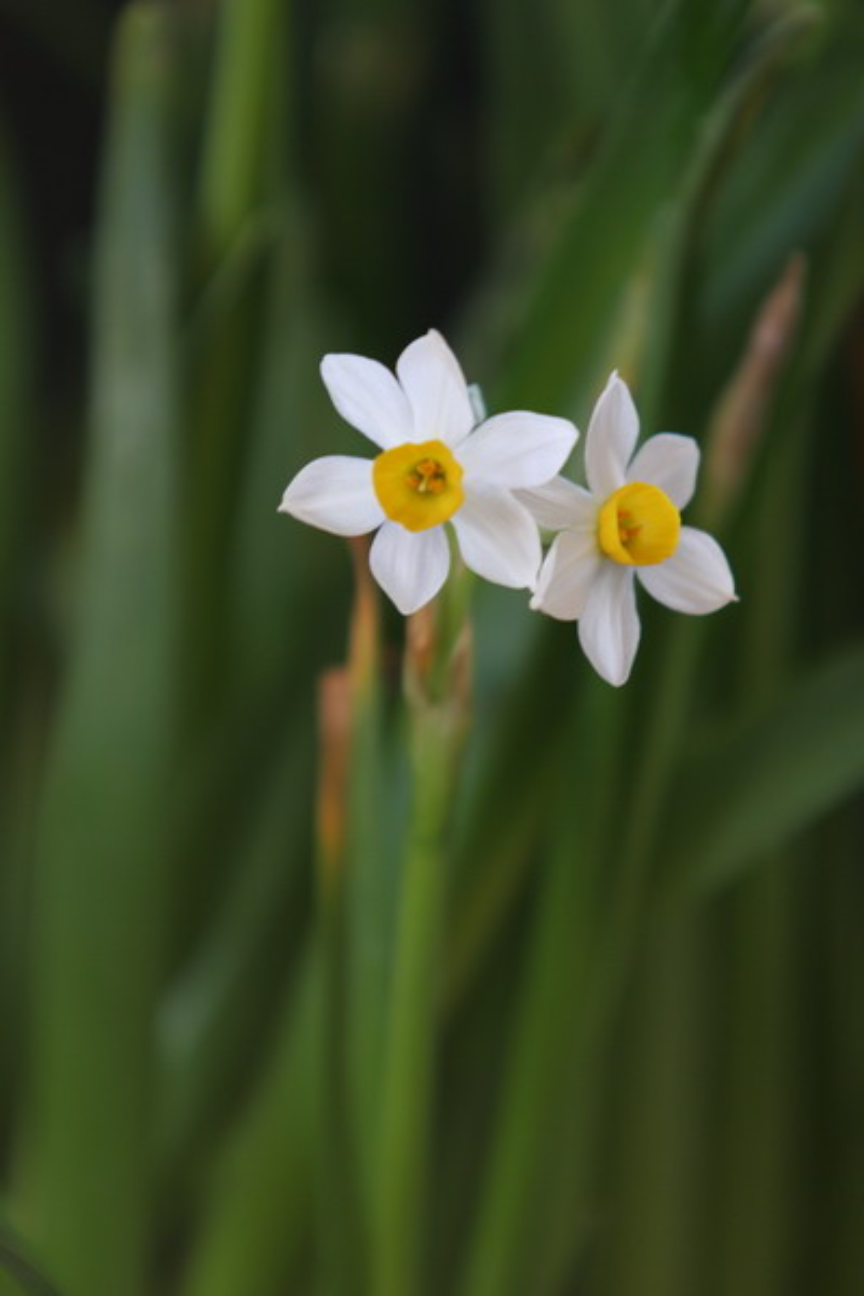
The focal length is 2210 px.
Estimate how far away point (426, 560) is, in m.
0.257
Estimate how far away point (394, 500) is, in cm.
25.4
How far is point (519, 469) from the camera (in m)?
0.253
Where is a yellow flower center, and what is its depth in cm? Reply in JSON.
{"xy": [417, 484], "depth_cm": 25.8}
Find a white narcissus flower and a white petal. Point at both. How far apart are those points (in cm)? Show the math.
White narcissus flower: at (625, 536), depth ~ 26.1 cm
White petal: at (610, 439), depth ~ 25.7 cm
Offset across the image ~ 1.1 cm
Depth offset = 26.1 - 25.7 = 0.4 cm
Distance = sqrt(offset across the image**2 + depth offset**2) = sqrt(1.1**2 + 0.4**2) = 1.2 cm
